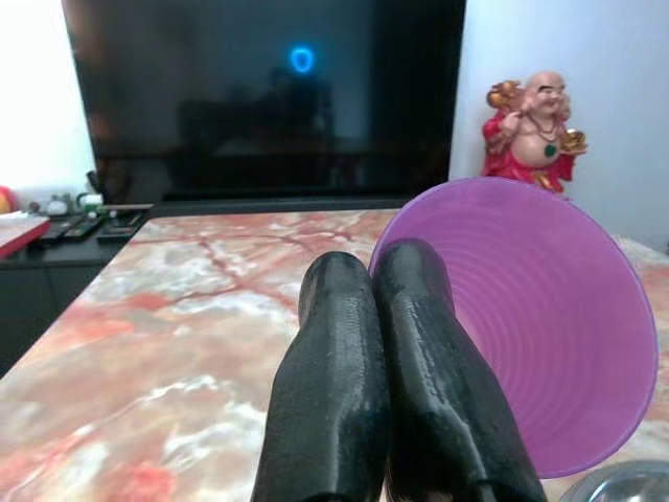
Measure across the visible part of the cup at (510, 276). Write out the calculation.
Real size ≈ 7.7 cm
Edges: (437, 187), (635, 429)
Size in the image = sqrt((635 - 437)^2 + (429 - 187)^2) = 313 px
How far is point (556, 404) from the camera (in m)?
0.12
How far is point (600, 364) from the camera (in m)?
0.12
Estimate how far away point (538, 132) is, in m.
1.28
